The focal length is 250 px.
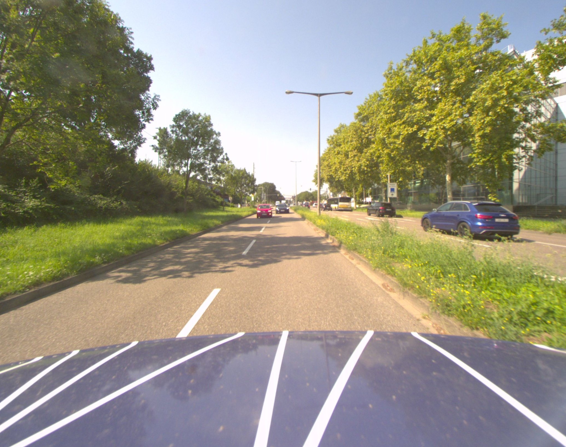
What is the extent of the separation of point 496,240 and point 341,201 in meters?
37.5

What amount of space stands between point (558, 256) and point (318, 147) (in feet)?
48.2

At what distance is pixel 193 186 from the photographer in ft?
97.3

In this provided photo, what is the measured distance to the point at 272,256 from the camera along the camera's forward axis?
7.91 meters

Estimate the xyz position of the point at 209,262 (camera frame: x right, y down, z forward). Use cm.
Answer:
(-215, 110, 742)

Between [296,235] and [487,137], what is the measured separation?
16110 mm

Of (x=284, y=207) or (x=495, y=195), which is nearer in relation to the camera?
(x=495, y=195)

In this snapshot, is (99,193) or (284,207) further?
(284,207)

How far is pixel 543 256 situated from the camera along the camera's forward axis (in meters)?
7.50

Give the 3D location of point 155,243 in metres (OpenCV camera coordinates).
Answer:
(-4.60, 0.68, 9.17)

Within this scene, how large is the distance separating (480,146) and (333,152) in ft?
110

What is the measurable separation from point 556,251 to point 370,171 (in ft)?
90.7

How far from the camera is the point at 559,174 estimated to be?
38531 mm

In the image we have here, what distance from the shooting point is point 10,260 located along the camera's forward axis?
650 cm

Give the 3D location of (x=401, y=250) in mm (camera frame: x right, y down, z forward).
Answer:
(2985, 661, 6363)

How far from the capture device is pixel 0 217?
10.0 m

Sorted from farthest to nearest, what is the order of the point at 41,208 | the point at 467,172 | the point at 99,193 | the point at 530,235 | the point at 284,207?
1. the point at 284,207
2. the point at 467,172
3. the point at 99,193
4. the point at 41,208
5. the point at 530,235

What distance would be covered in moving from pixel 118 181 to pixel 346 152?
97.1 feet

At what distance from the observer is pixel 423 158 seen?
77.5 ft

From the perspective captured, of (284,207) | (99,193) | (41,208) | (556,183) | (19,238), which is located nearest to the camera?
(19,238)

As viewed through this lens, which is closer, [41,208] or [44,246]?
[44,246]

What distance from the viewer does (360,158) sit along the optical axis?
116 ft

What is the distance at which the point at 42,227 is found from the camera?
11473 millimetres
